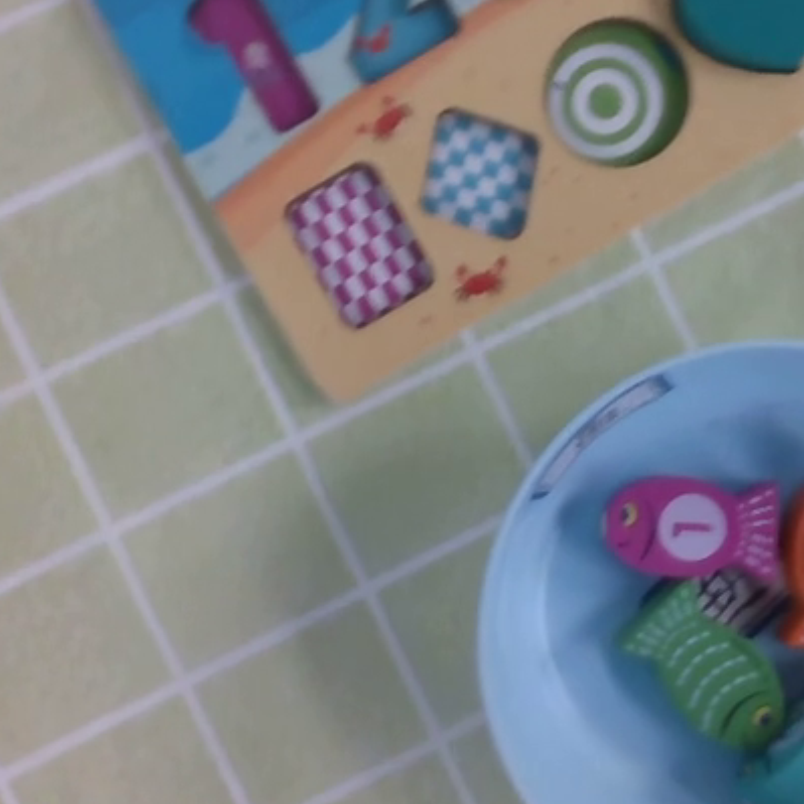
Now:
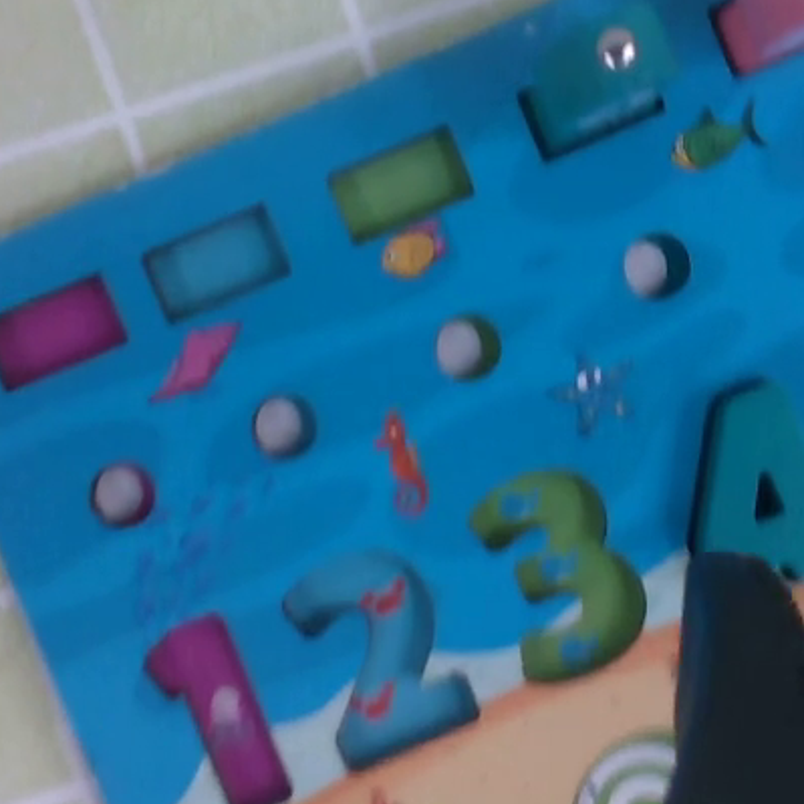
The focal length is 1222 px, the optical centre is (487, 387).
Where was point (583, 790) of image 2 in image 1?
[551, 84]
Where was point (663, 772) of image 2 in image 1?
[616, 65]
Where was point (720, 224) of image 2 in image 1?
out of view
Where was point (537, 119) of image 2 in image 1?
out of view
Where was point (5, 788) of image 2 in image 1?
[87, 142]
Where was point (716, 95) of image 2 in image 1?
out of view
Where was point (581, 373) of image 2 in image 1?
out of view
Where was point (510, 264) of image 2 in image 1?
out of view
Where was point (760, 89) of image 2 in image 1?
out of view
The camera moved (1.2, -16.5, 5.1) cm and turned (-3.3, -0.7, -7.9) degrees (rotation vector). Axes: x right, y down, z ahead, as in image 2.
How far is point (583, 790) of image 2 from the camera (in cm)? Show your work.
Same point in image 1: (551, 84)
Lens distortion: small
Corrected for the turn = (551, 84) rotated by (3.3, 0.7, 7.9) degrees = (614, 21)
Disparity in y = 21 − 790 = -769 px
Pixels from centre = 21 − 387 = -366 px
Depth = (focal length × move down − pixels from centre × move ahead) / disparity = (1222 × (-16.5) − (-366) × 5.1) / (-769) = (-20163 − (-1866.6)) / (-769) = -18296.4 / (-769) = 23.8 cm
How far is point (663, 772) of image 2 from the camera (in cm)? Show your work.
Same point in image 1: (616, 65)
Lens distortion: small
Corrected for the turn = (616, 65) rotated by (3.3, 0.7, 7.9) degrees = (682, 11)
Disparity in y = 11 − 772 = -761 px
Pixels from centre = 11 − 387 = -376 px
Depth = (focal length × move down − pixels from centre × move ahead) / disparity = (1222 × (-16.5) − (-376) × 5.1) / (-761) = (-20163 − (-1917.6)) / (-761) = -18245.4 / (-761) = 24.0 cm
